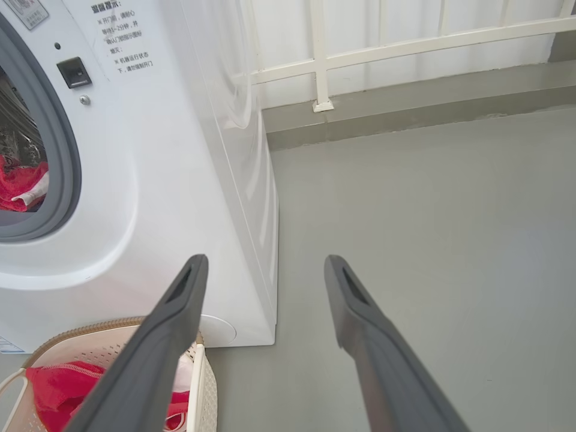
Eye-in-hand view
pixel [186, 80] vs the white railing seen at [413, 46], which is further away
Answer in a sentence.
The white railing seen at [413, 46] is further.
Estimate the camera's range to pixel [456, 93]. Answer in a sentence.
I'd say 965 mm.
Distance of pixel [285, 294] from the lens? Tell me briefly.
Approximately 568 mm.
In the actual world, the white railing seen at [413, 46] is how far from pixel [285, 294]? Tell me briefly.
About 887 mm.
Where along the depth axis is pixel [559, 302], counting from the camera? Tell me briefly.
Somewhere near 484 mm.
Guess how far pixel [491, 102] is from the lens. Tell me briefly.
Roughly 924 mm.
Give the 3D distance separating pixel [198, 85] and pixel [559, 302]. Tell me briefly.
Roughly 601 mm.
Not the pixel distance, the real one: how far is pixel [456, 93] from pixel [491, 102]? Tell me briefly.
Best guess: 99 mm.
